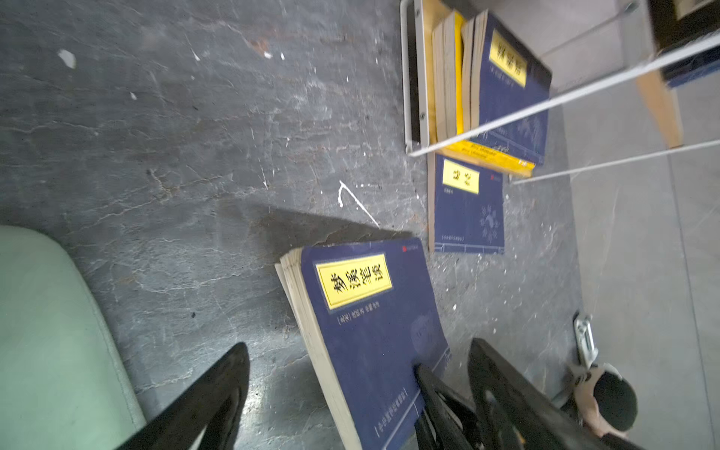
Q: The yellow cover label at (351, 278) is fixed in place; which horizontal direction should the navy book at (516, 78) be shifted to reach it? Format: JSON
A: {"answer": "left"}
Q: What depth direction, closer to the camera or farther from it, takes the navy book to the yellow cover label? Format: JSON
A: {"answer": "closer"}
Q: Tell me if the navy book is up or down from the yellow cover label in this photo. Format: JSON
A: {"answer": "up"}
